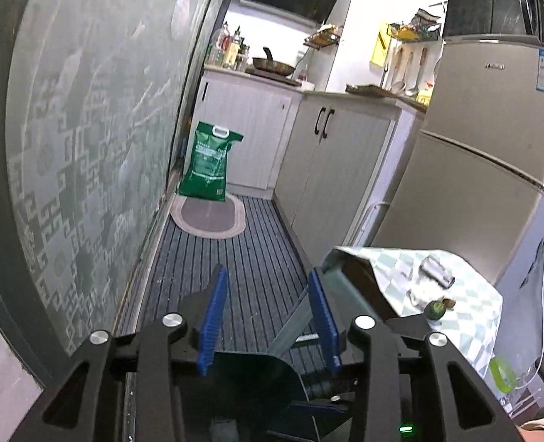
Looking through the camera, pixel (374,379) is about 0.050 m away.
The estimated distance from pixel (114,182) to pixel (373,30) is 1.668 m.
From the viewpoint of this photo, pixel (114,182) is 0.359 m away.
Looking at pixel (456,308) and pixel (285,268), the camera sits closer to pixel (456,308).
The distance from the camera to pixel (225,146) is 1.370 m.
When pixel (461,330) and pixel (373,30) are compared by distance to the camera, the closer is pixel (461,330).
